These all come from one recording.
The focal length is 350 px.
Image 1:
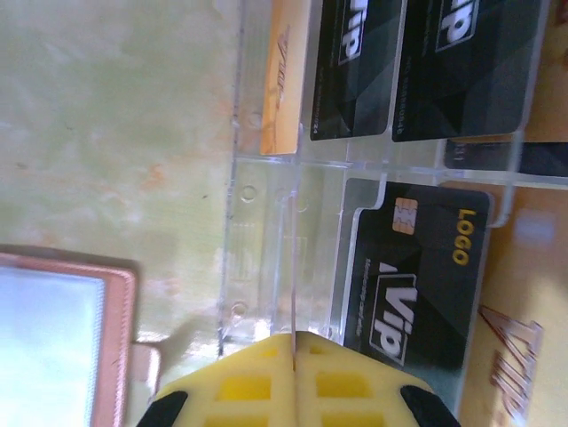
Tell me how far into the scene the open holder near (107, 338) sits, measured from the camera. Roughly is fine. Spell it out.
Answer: eighteen centimetres
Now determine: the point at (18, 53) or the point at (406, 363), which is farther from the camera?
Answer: the point at (18, 53)
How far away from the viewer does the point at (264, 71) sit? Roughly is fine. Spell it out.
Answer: seventeen centimetres
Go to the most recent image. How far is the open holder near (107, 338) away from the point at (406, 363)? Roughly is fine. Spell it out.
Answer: sixteen centimetres
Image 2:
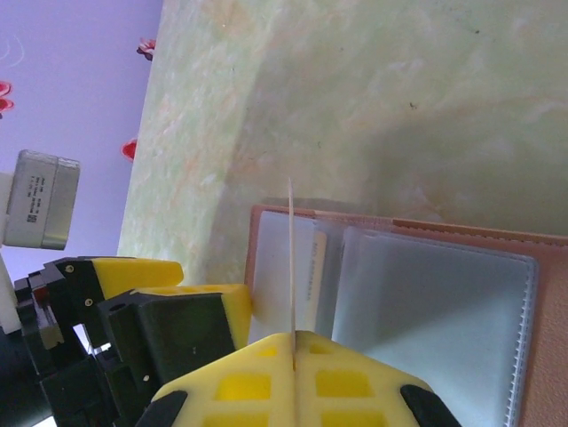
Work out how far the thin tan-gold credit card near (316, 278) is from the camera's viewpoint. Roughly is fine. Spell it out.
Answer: fifteen centimetres
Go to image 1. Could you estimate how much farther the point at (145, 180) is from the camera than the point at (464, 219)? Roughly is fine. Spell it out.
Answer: eight centimetres
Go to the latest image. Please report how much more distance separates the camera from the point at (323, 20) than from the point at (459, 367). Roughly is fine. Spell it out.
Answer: nine centimetres
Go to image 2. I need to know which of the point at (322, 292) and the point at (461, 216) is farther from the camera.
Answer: the point at (322, 292)
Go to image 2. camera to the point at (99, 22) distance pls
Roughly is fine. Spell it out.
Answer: fifty-five centimetres
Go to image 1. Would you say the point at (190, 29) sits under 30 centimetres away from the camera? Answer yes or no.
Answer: yes
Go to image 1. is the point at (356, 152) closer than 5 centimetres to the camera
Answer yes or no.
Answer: no
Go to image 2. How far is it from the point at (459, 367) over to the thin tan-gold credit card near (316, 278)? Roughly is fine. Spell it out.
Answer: seven centimetres
